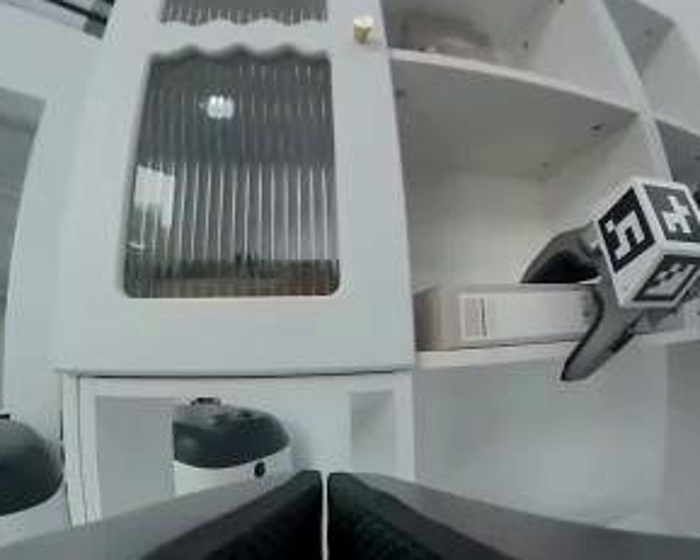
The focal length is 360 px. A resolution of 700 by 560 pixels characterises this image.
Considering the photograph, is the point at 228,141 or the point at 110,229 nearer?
the point at 110,229

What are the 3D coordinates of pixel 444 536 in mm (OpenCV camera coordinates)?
(21, 54, 67)

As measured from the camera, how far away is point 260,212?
0.966ft

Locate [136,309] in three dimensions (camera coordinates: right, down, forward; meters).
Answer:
(-0.167, 0.022, 0.259)

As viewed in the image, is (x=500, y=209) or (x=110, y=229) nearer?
(x=110, y=229)

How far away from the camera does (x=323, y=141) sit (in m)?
0.31

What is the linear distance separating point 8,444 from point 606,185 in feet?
3.99

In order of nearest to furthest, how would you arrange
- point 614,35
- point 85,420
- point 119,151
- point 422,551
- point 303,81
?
point 422,551 < point 85,420 < point 119,151 < point 303,81 < point 614,35

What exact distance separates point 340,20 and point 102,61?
246 mm

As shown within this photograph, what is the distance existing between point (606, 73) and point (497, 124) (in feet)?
0.73

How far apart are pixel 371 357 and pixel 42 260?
157.7 centimetres

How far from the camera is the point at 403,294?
11.67 inches

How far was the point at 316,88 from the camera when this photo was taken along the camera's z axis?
0.32 metres

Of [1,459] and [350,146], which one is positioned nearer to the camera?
[350,146]

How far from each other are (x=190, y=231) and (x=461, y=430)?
0.60 meters

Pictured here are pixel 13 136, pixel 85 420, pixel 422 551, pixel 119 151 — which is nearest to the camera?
pixel 422 551

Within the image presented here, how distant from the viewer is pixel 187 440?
2.958 ft

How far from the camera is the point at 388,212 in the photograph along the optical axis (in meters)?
0.31

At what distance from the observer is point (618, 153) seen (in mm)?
475

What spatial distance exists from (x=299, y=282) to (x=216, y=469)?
0.90 m

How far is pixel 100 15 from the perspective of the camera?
1556 mm

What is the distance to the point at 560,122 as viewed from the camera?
0.47 m

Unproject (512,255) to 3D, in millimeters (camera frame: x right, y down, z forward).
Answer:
(281, -43, 611)
